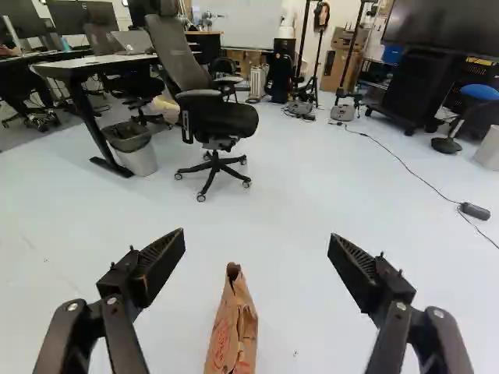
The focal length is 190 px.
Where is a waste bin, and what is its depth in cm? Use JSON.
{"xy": [132, 156], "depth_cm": 154.1}
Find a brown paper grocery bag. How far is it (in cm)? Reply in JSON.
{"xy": [231, 354], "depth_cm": 55.0}
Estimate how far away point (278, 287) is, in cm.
98.0
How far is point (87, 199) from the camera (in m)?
1.465
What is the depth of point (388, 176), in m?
1.764
